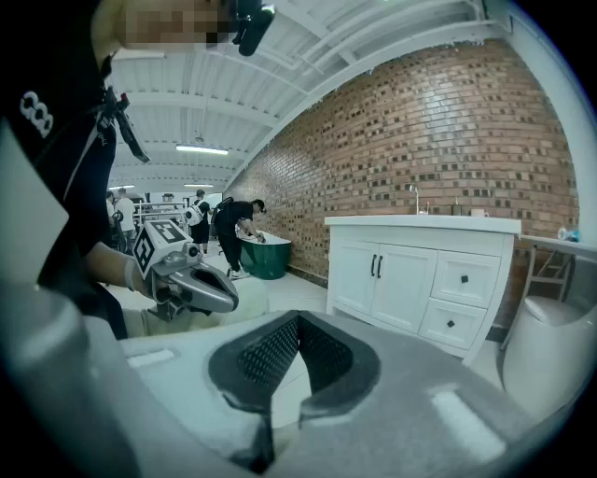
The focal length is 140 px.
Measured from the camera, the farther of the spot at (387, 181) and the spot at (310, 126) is the spot at (310, 126).
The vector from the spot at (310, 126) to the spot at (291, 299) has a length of 7.3 feet.
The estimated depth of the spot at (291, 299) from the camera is 4.8 feet.
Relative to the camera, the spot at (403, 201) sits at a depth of 3.1 feet.
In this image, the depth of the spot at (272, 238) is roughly 7.6 feet.
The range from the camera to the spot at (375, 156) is 3.5 feet.
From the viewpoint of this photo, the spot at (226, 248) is 6.2 feet away.
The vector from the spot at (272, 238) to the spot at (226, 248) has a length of 2.5 feet.
